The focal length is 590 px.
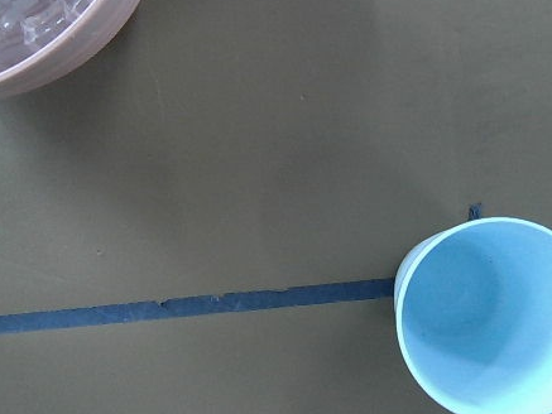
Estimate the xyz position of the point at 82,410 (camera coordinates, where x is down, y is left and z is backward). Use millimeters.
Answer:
(107, 101, -311)

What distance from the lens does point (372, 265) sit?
0.30 meters

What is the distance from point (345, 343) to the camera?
0.30 meters

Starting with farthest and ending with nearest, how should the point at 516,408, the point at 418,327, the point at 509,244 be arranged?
the point at 418,327
the point at 509,244
the point at 516,408

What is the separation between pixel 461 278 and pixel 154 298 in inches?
6.23

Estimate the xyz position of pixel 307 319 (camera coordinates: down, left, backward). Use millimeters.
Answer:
(58, -16, -304)

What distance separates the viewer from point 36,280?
0.31 metres

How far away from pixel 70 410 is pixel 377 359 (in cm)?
16.3

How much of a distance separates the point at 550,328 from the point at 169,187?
19.2 cm

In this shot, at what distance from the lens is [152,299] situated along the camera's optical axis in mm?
309

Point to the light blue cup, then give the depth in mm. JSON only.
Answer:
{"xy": [500, 319], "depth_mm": 288}

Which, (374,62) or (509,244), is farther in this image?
(374,62)

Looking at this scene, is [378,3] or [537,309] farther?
[378,3]

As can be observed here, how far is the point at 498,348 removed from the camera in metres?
0.27

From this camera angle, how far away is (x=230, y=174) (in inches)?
12.09

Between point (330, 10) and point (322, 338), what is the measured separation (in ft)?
0.56

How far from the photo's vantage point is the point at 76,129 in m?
0.31

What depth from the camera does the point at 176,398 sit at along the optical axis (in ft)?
1.01
